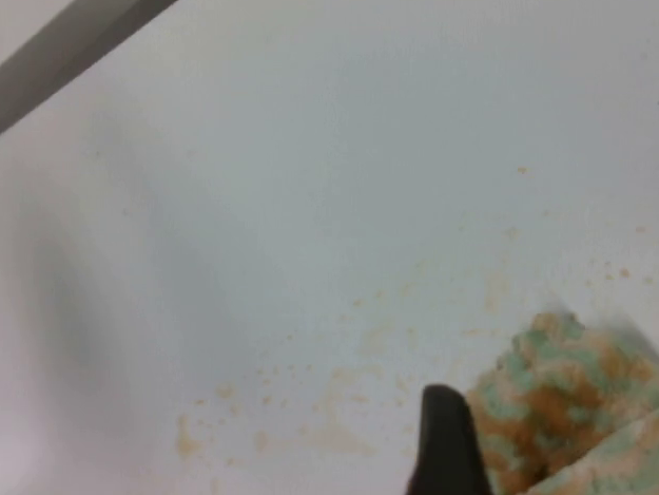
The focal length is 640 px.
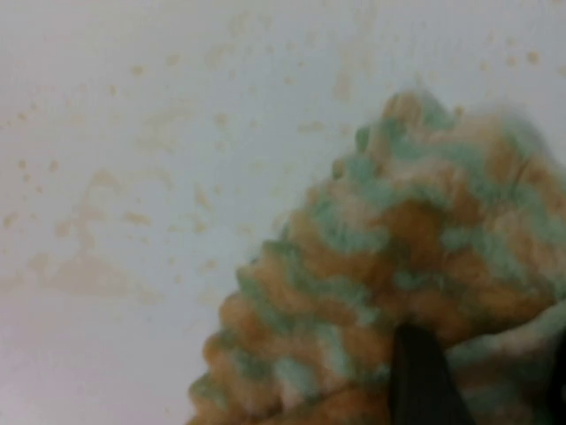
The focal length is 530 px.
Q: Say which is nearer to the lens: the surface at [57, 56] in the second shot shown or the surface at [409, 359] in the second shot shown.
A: The surface at [409, 359] in the second shot shown is in front.
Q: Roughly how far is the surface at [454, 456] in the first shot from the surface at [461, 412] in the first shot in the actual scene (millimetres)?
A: Best guess: 16 millimeters.
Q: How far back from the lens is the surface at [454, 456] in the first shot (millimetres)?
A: It's roughly 86 millimeters from the lens.
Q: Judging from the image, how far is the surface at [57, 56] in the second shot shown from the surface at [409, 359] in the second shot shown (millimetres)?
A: Straight line: 166 millimeters.
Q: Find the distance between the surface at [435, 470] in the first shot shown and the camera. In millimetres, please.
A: I'd estimate 82 millimeters.
